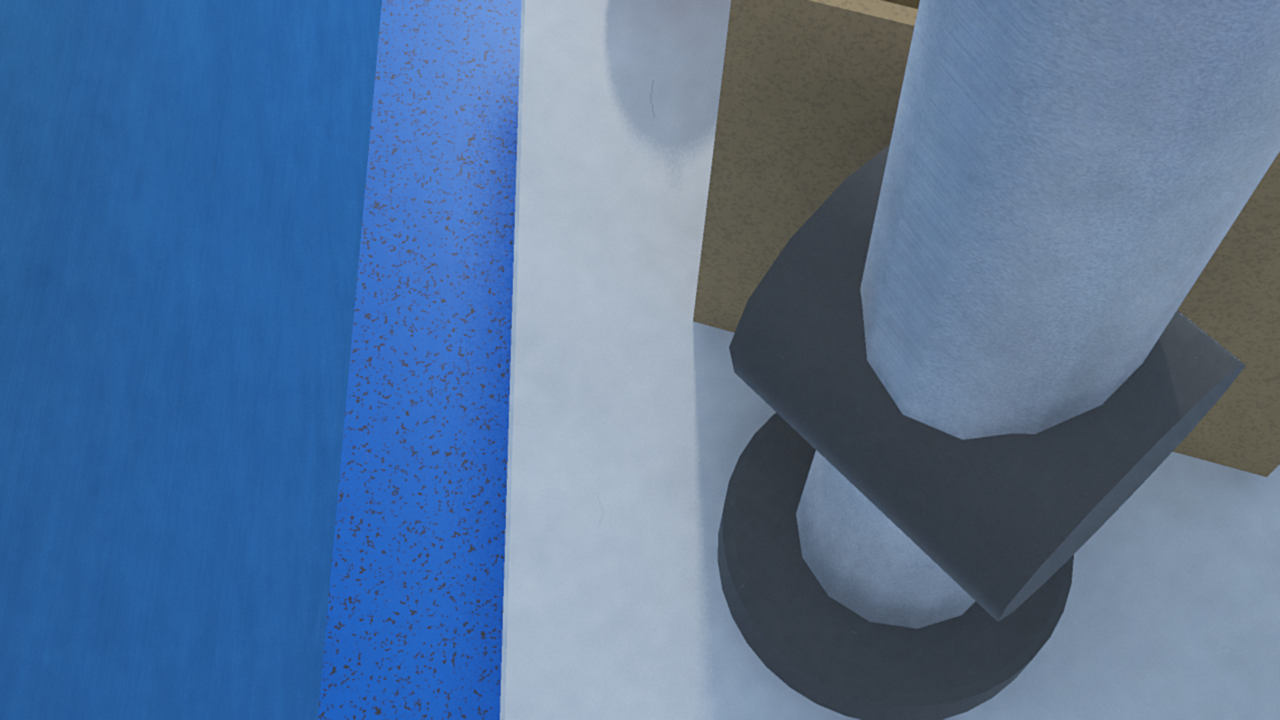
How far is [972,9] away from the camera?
0.906ft

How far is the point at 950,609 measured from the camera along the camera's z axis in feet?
1.822

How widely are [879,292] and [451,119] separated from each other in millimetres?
1247

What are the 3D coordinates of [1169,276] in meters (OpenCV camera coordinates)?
(0.120, -0.019, 0.333)

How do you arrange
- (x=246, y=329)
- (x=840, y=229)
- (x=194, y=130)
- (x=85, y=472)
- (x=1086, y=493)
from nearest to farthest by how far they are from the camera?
1. (x=1086, y=493)
2. (x=840, y=229)
3. (x=85, y=472)
4. (x=194, y=130)
5. (x=246, y=329)

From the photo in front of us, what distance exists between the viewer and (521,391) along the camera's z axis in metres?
0.649

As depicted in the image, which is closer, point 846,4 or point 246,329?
point 846,4

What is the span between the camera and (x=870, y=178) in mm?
436

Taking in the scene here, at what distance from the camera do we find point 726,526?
58.6cm

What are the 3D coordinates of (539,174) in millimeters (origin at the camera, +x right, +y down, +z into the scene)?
(-48, -89, 705)

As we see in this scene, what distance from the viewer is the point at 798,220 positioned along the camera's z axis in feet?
1.893

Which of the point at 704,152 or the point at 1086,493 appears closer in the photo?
the point at 1086,493

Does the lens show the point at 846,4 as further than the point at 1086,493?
Yes

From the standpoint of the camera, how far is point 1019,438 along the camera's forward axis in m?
0.407

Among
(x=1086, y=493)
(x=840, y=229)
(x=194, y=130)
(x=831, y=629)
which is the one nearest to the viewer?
(x=1086, y=493)

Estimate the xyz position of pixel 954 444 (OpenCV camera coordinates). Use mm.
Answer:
(90, 24, 418)

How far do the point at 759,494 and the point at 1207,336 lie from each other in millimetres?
209

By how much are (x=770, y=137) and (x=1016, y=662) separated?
221 millimetres

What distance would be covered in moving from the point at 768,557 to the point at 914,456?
0.162 m

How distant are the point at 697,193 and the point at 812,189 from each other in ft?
0.493

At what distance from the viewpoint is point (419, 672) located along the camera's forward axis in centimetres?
129.8

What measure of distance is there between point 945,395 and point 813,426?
6.3 centimetres

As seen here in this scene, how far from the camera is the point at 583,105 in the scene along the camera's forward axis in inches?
28.55
